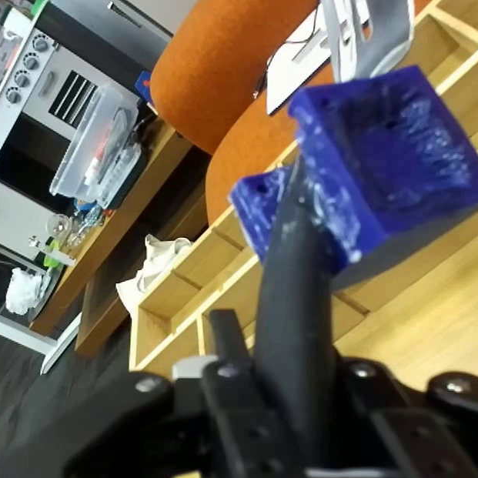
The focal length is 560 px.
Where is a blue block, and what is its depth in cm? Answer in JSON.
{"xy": [401, 179], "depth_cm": 13.8}
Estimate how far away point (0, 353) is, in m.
4.074
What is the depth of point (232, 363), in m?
0.130
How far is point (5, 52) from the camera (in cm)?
187.1
